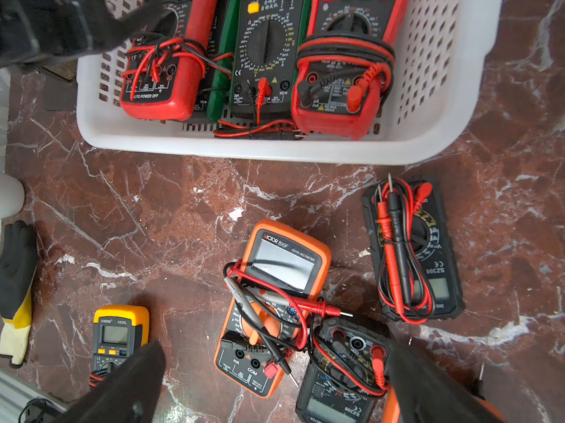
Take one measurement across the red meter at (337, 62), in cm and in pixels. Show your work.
True size ≈ 8.1 cm
Opposite edges: (297, 55), (392, 73)
Apparent size = sqrt((392 - 297)^2 + (73 - 55)^2) = 97 px
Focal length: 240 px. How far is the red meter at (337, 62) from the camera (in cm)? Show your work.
Distance = focal length * true size / apparent size = 240 * 8.1 / 97 = 20.0 cm
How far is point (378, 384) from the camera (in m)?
0.202
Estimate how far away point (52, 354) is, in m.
0.432
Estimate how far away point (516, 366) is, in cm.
21.0
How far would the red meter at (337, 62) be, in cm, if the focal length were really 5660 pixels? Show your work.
Distance = focal length * true size / apparent size = 5660 * 8.1 / 97 = 472.6 cm
